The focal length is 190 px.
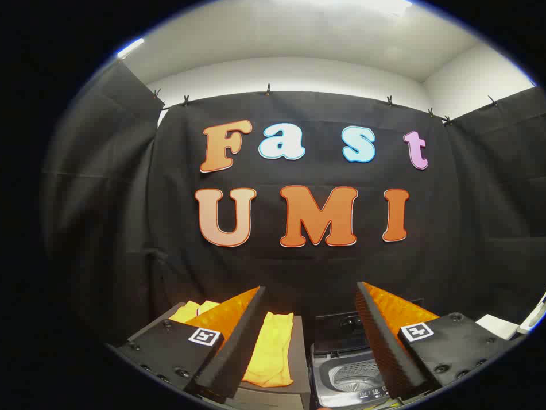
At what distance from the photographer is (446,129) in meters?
0.857

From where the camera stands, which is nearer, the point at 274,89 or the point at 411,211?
the point at 411,211

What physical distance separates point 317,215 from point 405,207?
1.706 ft

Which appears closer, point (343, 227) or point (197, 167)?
point (343, 227)

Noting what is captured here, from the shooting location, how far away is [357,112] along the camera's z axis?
93.3 cm

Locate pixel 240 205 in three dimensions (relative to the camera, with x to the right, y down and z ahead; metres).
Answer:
(-0.166, 0.003, 0.925)

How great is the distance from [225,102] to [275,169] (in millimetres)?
677

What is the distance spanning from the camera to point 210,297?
0.927 meters

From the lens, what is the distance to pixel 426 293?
776 mm

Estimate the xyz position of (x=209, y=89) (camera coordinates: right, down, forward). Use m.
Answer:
(-0.544, -0.975, 1.064)

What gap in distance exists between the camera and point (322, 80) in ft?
3.412

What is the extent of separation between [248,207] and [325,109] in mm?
800

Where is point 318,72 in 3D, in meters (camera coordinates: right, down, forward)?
(0.279, -1.198, 1.051)

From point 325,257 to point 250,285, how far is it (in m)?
0.431

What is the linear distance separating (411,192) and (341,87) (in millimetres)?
1003

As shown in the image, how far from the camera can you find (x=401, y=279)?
814 millimetres

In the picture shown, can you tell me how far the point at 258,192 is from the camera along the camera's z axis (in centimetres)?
92.2

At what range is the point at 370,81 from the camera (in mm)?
1026

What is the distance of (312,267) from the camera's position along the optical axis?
0.866m

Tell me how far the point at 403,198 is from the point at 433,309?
42.07 inches
